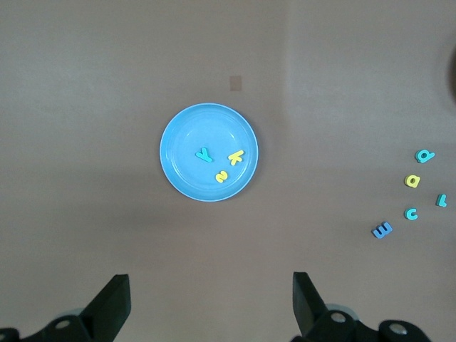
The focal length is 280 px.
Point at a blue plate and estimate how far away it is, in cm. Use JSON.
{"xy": [174, 167], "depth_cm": 57.2}
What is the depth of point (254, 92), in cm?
55.7
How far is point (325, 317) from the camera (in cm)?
10.6
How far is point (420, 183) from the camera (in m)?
0.578
